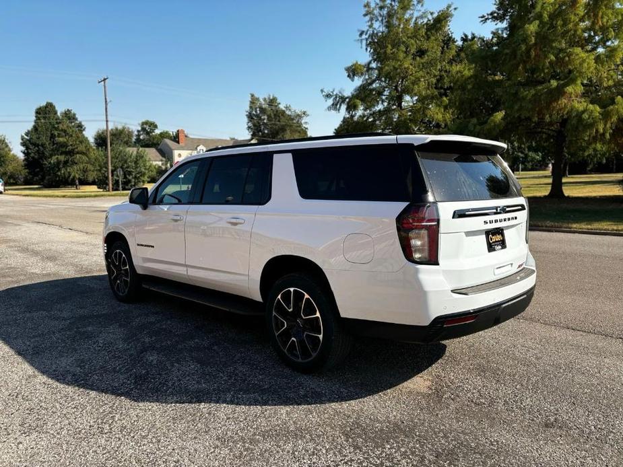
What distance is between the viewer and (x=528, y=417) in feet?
10.2

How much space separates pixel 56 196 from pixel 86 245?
34.9m

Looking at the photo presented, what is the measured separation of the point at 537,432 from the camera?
294cm

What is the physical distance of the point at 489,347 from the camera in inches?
173

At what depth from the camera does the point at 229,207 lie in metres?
4.44

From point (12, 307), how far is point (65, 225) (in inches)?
446

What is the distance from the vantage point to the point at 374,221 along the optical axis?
3283 mm

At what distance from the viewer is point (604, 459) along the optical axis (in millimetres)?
2652

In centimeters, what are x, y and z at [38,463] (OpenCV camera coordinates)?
(-155, 131, 267)

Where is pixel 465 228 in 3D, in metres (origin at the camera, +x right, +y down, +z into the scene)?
(1.09, -0.04, 3.31)

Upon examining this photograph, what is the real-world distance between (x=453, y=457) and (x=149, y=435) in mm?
1846

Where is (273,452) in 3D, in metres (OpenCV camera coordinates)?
(-0.22, 1.29, 2.76)

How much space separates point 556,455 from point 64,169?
64.5m

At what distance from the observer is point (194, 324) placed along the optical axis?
5141mm

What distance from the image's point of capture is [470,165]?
3.73 m

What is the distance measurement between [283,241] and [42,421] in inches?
82.1

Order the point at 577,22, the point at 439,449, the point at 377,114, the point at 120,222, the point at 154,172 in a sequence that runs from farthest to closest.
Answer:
the point at 154,172, the point at 377,114, the point at 577,22, the point at 120,222, the point at 439,449

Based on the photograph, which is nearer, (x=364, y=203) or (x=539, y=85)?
(x=364, y=203)

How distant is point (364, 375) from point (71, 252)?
870cm

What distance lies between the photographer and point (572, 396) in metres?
3.40

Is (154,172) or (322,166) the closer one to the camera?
(322,166)

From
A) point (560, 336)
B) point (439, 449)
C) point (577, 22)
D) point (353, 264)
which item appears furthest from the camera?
point (577, 22)

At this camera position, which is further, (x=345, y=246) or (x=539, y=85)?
(x=539, y=85)
